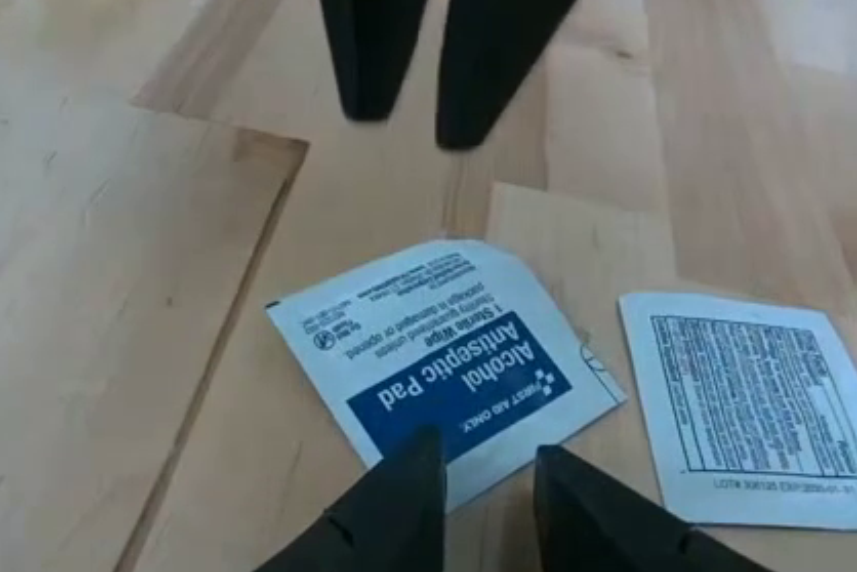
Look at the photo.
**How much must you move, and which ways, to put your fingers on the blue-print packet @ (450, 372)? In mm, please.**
left: 6, up: 13, forward: 11

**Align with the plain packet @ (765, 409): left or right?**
right

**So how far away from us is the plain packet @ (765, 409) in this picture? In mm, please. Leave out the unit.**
119

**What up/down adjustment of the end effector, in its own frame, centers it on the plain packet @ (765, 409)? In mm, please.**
up: 6

